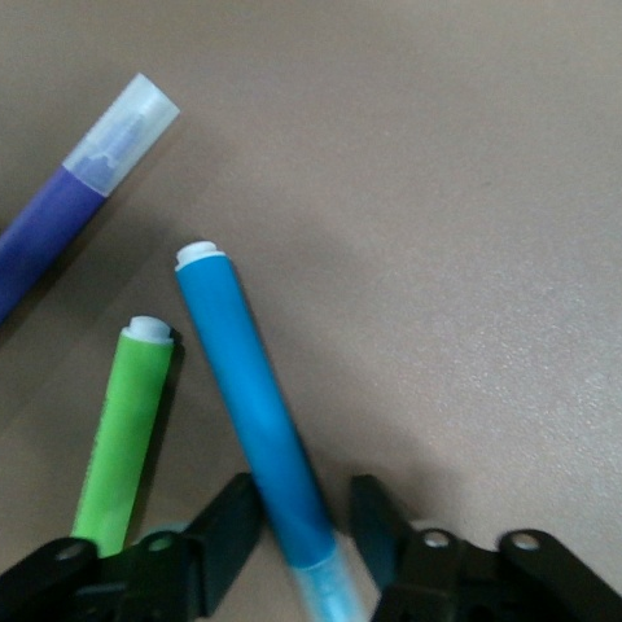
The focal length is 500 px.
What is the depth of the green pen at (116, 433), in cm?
13.0
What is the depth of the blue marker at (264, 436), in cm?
14.2
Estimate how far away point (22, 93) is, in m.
0.150
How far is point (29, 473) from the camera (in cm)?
15.0
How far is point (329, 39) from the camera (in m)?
0.147
